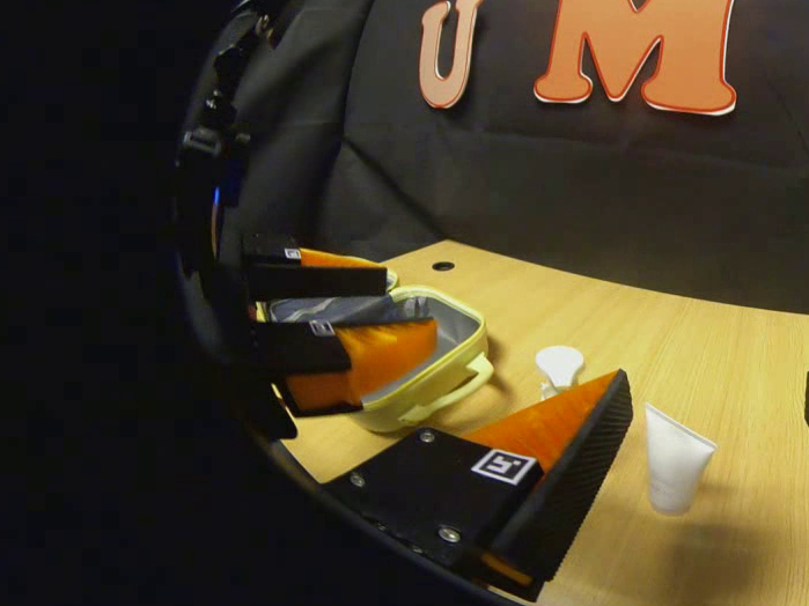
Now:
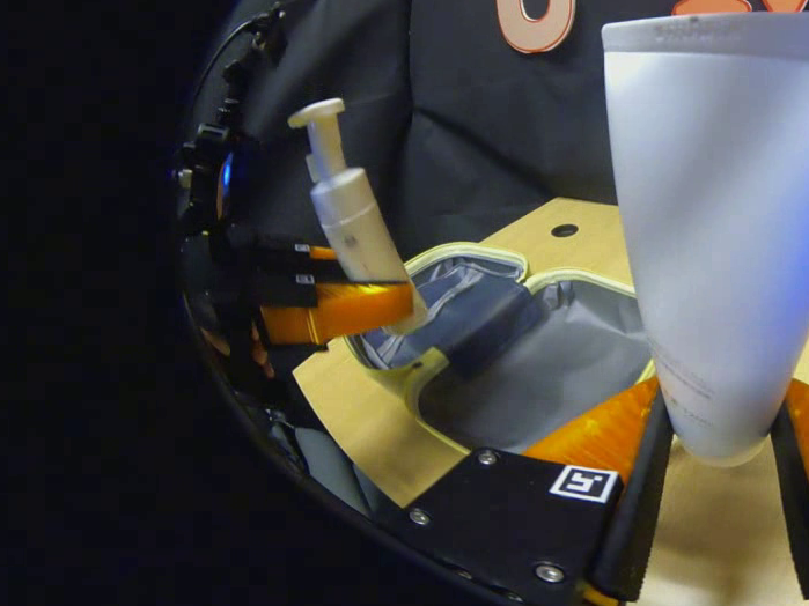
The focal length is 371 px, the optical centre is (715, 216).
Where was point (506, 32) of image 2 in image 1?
[422, 85]
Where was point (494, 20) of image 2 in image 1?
[416, 71]
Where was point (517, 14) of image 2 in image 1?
[432, 70]
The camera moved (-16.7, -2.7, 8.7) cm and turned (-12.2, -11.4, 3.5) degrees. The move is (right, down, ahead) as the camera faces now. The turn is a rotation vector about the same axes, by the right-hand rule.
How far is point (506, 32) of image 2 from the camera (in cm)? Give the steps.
Same point in image 1: (422, 85)
Lens distortion: too large to triangulate
Depth by eye ≈ 57.5 cm
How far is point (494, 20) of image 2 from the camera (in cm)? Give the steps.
Same point in image 1: (416, 71)
Lens distortion: too large to triangulate
Depth by eye ≈ 55.9 cm
